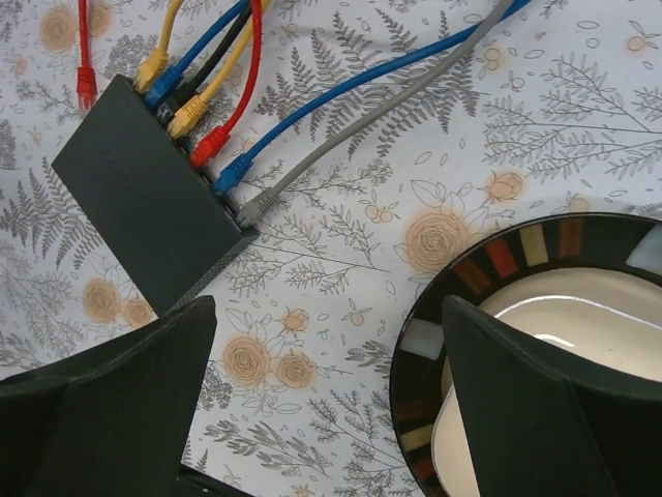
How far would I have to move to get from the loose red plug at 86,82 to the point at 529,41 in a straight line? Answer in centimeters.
Approximately 33.7 centimeters
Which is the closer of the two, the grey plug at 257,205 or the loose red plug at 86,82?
The grey plug
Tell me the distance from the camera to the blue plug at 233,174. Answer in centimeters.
Approximately 28.6 centimeters
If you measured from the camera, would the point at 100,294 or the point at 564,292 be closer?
The point at 564,292
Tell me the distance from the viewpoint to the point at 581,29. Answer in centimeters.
Approximately 24.0 centimeters
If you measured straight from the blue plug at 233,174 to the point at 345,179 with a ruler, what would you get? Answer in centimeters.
Approximately 8.0 centimeters
